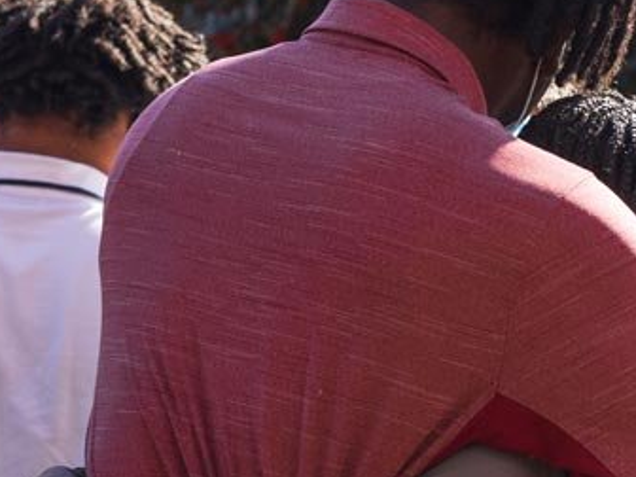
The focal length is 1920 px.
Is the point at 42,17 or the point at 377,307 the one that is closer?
the point at 377,307

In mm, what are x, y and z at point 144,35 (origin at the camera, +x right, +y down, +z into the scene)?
(-309, -362, 3447)

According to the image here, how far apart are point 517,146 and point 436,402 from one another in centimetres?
29

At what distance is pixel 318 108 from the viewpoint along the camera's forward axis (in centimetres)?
218

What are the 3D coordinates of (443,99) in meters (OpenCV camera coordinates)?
(0.14, -0.15, 2.15)

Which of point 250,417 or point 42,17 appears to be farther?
point 42,17

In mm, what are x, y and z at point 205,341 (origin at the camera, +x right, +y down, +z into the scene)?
(-127, 116, 2151)

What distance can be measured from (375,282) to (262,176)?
0.19 metres

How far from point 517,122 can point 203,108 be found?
0.41 meters

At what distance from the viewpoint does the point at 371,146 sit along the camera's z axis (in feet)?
6.93

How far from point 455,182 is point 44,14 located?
149 centimetres

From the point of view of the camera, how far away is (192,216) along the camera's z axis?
7.22ft

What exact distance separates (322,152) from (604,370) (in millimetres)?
394

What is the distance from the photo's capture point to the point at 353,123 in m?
2.14

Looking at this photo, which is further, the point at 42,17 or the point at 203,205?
the point at 42,17

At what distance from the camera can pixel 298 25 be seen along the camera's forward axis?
728 cm

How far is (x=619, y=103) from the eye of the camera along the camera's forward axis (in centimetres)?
248

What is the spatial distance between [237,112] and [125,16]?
1260mm

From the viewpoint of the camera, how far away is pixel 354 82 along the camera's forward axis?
219cm

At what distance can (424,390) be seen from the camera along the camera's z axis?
2065mm

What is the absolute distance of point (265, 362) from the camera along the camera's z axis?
2106mm
